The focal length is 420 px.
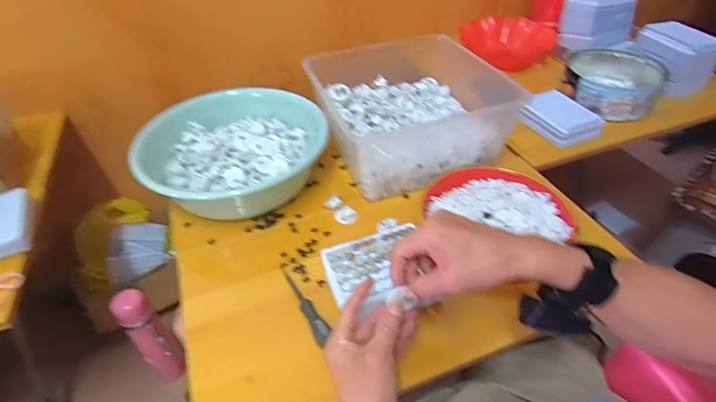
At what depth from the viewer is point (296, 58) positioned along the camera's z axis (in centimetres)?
108.4

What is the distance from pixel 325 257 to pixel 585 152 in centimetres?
56.2

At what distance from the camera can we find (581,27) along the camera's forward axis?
3.215 feet

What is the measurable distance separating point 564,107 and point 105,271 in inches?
42.92

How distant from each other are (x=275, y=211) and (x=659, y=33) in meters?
0.907

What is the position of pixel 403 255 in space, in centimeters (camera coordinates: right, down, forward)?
(4.5, 5.3, 41.3)

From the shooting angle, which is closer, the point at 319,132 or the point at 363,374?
the point at 363,374

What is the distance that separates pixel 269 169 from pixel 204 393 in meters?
0.354

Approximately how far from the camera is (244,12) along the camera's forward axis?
1.000 meters

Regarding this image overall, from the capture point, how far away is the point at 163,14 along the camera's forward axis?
3.117ft

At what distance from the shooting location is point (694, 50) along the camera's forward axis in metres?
0.873

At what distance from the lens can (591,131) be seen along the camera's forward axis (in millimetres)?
774

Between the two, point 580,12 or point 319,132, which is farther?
point 580,12

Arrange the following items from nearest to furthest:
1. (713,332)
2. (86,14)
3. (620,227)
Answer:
1. (713,332)
2. (86,14)
3. (620,227)

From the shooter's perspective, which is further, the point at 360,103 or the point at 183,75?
the point at 183,75

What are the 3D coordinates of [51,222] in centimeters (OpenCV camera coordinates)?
(-77.8, 5.4, 106.2)

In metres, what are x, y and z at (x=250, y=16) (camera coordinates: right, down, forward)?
(-0.260, -0.444, 1.007)

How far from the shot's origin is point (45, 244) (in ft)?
3.442

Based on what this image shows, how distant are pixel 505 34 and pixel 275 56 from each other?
0.590 m

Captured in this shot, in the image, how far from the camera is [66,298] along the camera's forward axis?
1.075m

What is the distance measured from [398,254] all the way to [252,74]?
832mm

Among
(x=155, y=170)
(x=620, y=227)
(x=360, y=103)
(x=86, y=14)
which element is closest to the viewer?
(x=155, y=170)

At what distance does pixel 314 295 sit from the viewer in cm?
54.8
